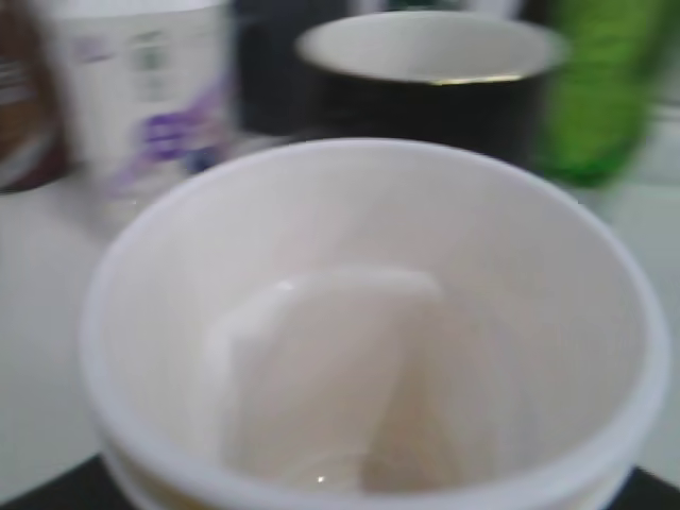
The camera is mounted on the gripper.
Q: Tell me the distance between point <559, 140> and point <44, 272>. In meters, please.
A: 0.24 meters
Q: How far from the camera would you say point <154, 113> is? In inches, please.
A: Around 8 inches.
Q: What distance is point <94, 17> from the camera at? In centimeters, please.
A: Point <94, 17> sits about 17 centimeters away.
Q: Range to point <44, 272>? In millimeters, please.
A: It's 207 millimeters away.
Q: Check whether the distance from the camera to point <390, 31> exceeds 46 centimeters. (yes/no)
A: No
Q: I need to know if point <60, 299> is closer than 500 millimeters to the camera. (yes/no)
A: Yes
